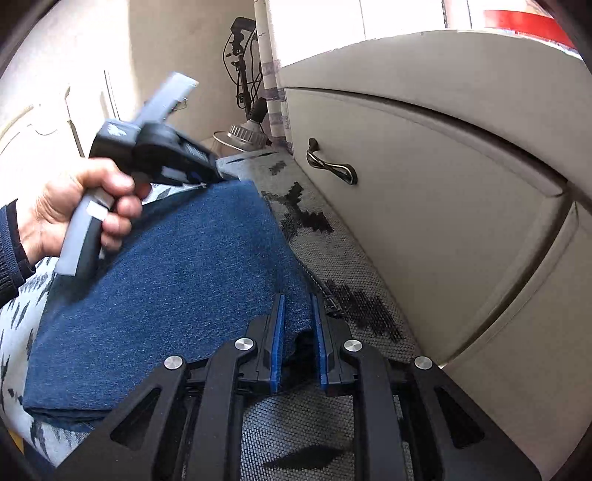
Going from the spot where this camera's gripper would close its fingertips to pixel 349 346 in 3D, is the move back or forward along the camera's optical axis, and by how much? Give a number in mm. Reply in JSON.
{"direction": "back", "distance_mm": 50}

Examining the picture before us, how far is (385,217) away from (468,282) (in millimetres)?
81

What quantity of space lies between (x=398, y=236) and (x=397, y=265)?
0.071ft

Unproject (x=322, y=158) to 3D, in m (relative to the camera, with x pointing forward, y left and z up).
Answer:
(0.258, -0.029, 0.103)

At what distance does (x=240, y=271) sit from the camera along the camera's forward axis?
165 mm

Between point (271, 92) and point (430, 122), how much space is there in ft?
1.421

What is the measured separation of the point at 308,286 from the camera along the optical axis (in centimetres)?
15.0

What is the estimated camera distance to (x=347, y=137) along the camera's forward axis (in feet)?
0.565

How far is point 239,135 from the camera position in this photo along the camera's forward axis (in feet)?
1.757

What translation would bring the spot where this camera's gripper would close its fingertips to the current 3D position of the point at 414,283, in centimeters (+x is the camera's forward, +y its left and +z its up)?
(0.2, -7.3, 1.2)

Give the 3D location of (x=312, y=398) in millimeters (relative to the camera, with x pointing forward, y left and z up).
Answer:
(116, -9, -92)

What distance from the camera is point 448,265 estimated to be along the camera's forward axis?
0.095m

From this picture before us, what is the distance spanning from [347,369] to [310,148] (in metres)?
0.248

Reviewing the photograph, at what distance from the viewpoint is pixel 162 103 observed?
0.157 m

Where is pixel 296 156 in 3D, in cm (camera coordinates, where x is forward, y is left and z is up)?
(39.8, 0.2, 16.2)

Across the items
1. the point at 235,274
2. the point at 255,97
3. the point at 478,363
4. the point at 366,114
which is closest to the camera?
the point at 478,363

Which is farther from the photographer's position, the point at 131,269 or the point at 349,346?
the point at 131,269

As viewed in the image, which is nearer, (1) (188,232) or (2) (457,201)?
(2) (457,201)

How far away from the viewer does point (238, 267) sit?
0.167 metres

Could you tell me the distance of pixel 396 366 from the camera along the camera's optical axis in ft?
0.238

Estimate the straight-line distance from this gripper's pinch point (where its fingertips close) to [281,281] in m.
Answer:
0.031

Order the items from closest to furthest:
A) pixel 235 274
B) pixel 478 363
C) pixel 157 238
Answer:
pixel 478 363 → pixel 235 274 → pixel 157 238

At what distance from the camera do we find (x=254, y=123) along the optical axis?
0.547 metres

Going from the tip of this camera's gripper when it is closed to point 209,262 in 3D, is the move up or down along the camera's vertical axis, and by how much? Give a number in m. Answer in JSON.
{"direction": "up", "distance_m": 0.023}

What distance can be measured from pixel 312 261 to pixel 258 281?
6.4 centimetres

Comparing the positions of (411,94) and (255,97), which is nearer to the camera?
(411,94)

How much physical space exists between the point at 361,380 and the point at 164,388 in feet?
0.206
